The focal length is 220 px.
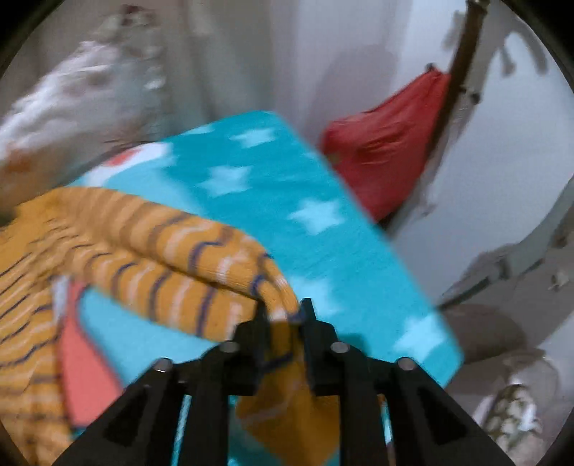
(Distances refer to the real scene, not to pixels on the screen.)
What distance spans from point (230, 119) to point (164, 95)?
0.12 metres

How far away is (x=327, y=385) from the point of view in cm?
6.5

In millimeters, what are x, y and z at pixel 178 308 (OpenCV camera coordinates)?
(-73, 43, 138)

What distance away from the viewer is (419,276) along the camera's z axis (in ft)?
2.24

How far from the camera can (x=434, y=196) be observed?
1.700ft

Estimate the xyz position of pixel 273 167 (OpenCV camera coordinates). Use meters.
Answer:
(-0.011, -0.092, 0.245)

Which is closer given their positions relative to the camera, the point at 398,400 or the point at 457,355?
the point at 398,400

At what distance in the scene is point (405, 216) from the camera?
607 millimetres

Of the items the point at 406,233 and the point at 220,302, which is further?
the point at 406,233

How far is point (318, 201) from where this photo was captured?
0.756 ft

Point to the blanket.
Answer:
(86, 351)

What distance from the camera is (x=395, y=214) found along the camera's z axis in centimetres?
62.5

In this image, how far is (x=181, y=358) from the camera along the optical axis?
13.4cm

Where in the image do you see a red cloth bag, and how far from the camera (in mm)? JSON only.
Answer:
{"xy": [387, 151], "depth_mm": 373}

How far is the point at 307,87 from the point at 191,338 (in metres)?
0.56

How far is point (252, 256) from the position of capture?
0.473 feet

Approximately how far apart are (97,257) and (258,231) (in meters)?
0.15

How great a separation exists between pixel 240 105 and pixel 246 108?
1.4 centimetres

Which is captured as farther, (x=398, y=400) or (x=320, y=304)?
(x=320, y=304)
